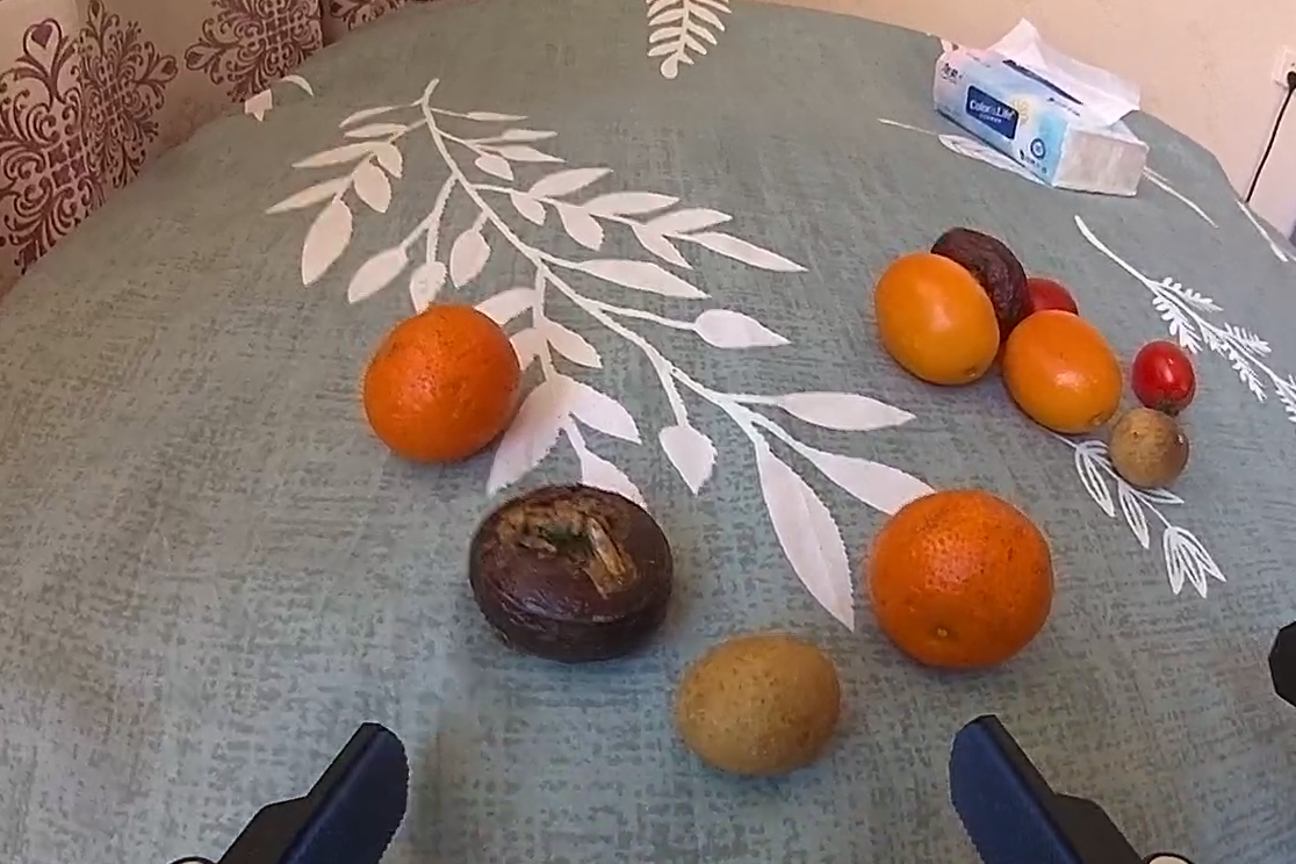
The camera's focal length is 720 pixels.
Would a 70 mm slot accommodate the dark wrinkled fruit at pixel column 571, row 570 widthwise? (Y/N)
Y
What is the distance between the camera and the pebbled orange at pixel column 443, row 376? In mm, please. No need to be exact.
150 mm
